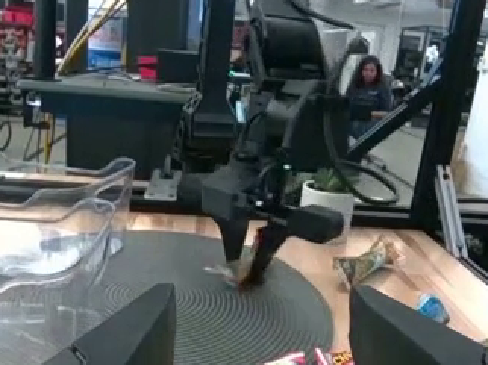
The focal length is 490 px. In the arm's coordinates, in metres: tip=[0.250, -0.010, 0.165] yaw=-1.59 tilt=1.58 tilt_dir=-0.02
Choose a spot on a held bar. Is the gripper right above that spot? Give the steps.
Held bar: pixel (244, 267)
Spot straight below the gripper: below the picture
Gap right in the picture ≈ 0.031 m
Gap up in the picture ≈ 0.379 m
Picture right, in the arm's axes = (cos(yaw), sin(yaw)) = (cos(-1.59), sin(-1.59)) = (-0.019, -1.000)
Picture up, in the arm's axes = (-sin(yaw), cos(yaw)) = (1.000, -0.019)
Move = gap right · picture right + gap up · picture up = 0.031 · (-0.019, -1.000) + 0.379 · (1.000, -0.019) = (0.378, -0.038) m
Target = tip + move = (0.250, -0.010) + (0.378, -0.038) = (0.628, -0.048) m
Distance to move = √(0.378² + (-0.038)²) = 0.380 m
Lined up (within 0.02 m)? 0.380 ≥ 0.02, so no
